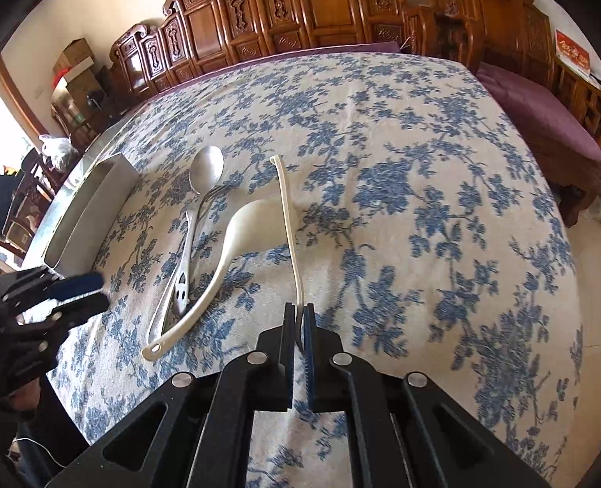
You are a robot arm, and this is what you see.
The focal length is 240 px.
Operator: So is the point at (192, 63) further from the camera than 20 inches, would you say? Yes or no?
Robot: Yes.
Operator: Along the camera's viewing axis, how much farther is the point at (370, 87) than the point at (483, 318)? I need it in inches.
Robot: Approx. 7.0 inches.
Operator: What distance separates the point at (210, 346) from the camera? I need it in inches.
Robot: Approx. 6.1 inches.
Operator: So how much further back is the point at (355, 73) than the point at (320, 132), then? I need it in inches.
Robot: Approx. 3.4 inches.
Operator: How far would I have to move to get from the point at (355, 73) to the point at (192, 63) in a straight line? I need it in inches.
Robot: Approx. 51.1 inches.
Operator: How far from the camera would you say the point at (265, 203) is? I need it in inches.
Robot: Approx. 7.2 inches.
